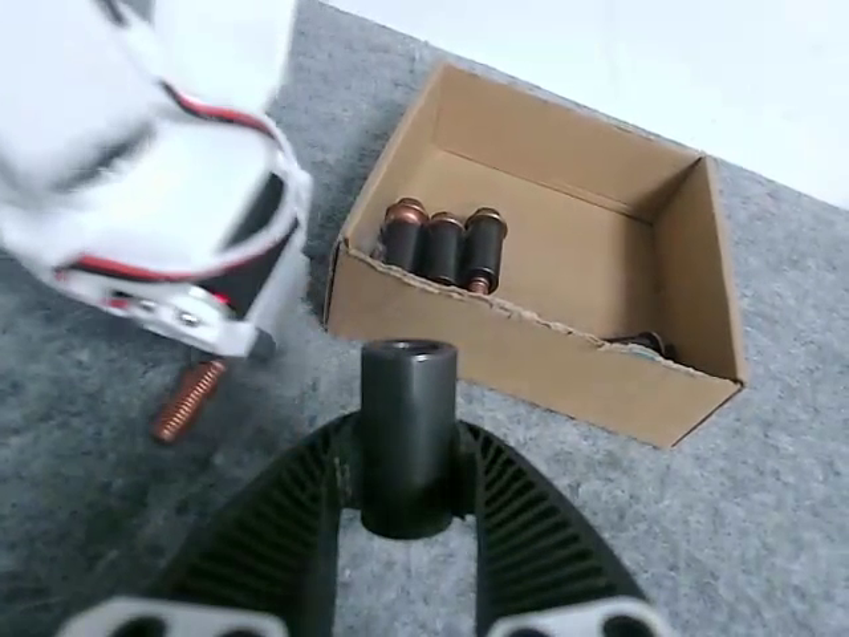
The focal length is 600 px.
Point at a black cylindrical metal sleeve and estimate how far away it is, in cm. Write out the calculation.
Location: (407, 390)
Edge pixels: (404, 538), (408, 342)
Apparent size = sqrt((408 - 404)^2 + (538 - 342)^2) = 196 px
True size: about 3.7 cm
Depth = focal length * true size / apparent size = 600 * 3.7 / 196 = 11.3 cm
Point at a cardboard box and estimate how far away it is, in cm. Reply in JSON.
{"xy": [617, 246], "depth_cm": 33.3}
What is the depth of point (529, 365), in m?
0.229
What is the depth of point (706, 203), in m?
0.295
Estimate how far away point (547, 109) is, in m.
0.316
